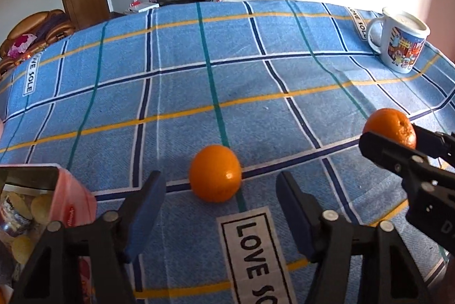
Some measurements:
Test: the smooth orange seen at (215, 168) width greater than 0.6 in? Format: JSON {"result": true}
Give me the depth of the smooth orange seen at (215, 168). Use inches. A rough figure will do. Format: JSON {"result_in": 5}
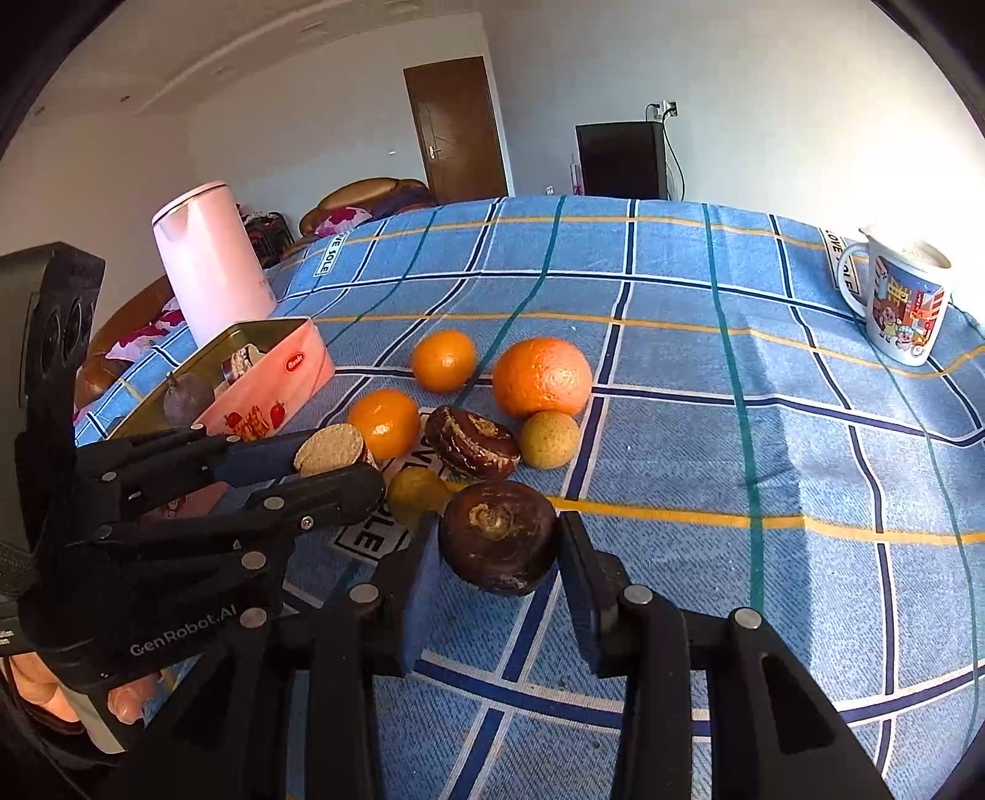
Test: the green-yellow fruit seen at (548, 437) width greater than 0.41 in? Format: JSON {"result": true}
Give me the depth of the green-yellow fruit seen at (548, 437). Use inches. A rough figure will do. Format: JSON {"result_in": 6}
